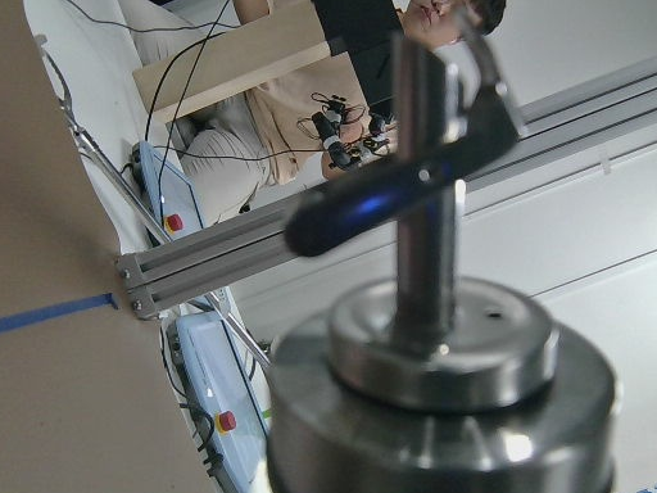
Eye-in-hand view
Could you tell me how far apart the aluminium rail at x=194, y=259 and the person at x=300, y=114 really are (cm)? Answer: The straight-line distance between the aluminium rail at x=194, y=259 and the person at x=300, y=114 is 115.4 cm.
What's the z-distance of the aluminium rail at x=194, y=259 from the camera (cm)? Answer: The camera is separated from the aluminium rail at x=194, y=259 by 59.3 cm.
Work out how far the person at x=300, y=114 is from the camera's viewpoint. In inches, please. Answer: In this image, the depth of the person at x=300, y=114 is roughly 66.2 in.
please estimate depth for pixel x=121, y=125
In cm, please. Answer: The distance between the lens and pixel x=121, y=125 is 107.5 cm.
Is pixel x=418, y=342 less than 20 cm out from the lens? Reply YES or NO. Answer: YES
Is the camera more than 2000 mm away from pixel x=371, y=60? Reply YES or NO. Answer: NO
